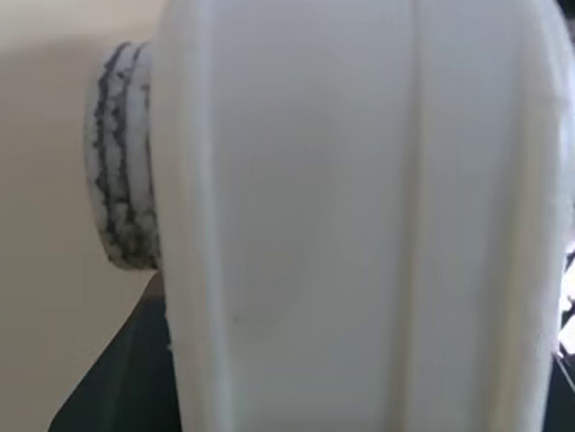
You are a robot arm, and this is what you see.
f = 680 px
What is the depth value of pixel (159,403)?
6.6 cm
What is the depth value of pixel (268,386)?
5.7 cm
What is the depth value of the white case seen at (364,279)?
5.7 cm
What is the depth value of pixel (384,402)?
5.8 cm
What is the depth value of pixel (142,243)?
6.7 cm
What is the depth value of pixel (367,156)?
5.7 cm
the depth at pixel (125,207)?
6.6 cm
In this picture, how far from the camera is pixel (74,412)?
6.6 cm
